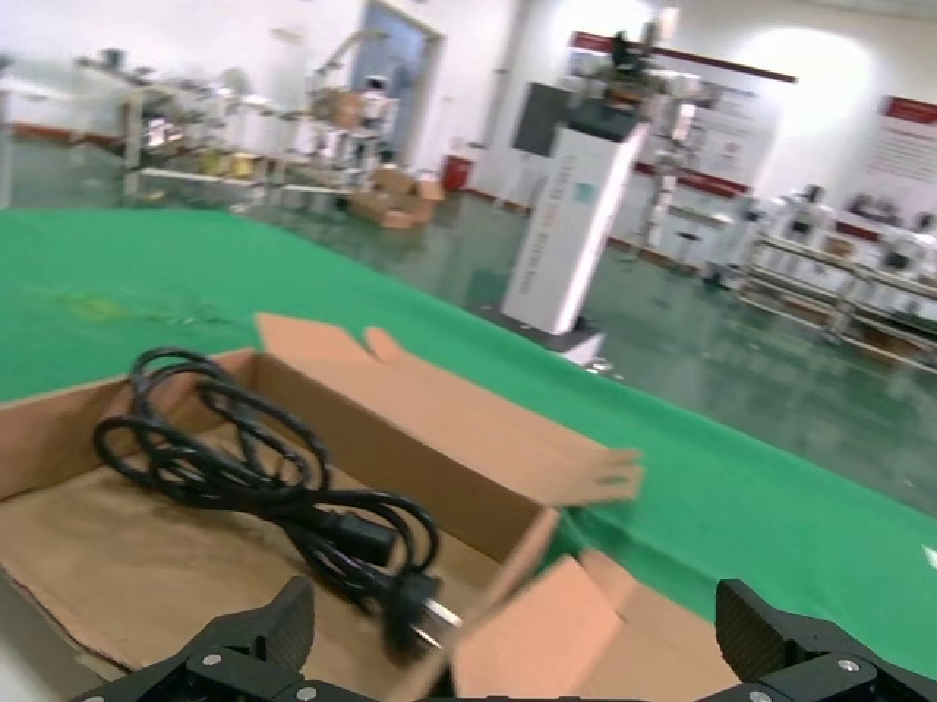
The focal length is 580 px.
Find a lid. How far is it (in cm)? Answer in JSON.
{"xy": [545, 461], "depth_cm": 45.7}
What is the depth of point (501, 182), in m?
6.673
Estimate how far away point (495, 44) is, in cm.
602.5
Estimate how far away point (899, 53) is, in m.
5.104
